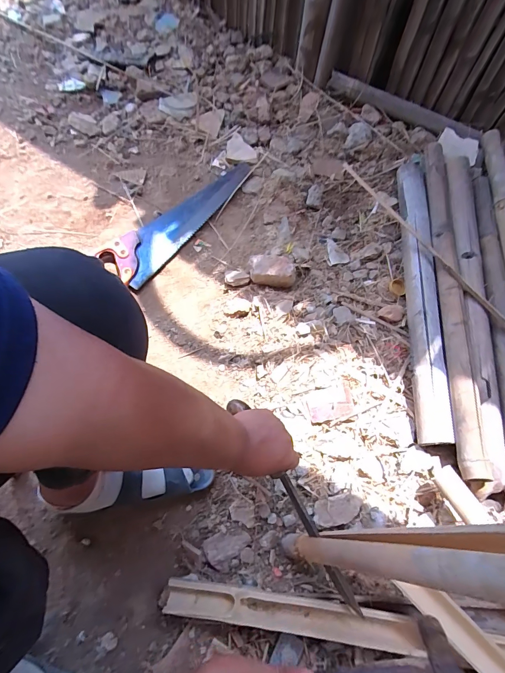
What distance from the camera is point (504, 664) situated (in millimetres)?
435

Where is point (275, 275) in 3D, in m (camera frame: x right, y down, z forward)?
(0.051, -0.134, 0.762)

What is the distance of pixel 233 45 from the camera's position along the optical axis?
48.07 inches

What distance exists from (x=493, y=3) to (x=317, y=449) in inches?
46.86

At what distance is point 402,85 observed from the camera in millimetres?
1061

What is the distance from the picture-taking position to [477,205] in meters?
0.855

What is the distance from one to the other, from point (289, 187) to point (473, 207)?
0.463 meters

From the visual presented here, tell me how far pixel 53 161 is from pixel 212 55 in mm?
689

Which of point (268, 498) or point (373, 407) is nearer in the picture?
point (268, 498)

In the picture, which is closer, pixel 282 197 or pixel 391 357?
pixel 391 357

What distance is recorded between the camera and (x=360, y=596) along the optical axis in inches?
19.69

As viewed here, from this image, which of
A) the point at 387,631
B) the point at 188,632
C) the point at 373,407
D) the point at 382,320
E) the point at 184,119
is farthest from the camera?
the point at 184,119

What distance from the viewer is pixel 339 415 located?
62.7cm

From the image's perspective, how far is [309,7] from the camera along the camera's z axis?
3.455 feet

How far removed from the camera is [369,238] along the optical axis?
34.41 inches

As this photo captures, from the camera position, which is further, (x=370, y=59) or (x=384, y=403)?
(x=370, y=59)

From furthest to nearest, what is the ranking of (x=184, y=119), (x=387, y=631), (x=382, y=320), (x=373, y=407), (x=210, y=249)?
(x=184, y=119) > (x=210, y=249) > (x=382, y=320) > (x=373, y=407) > (x=387, y=631)

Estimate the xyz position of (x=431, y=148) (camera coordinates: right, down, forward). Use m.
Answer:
(0.499, -0.522, 0.949)

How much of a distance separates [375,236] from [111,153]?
76.6cm

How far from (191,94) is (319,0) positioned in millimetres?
479

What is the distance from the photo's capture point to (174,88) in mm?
1068

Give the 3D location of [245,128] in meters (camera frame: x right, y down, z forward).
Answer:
(-0.020, -0.612, 1.012)

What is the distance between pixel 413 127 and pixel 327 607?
120.6cm
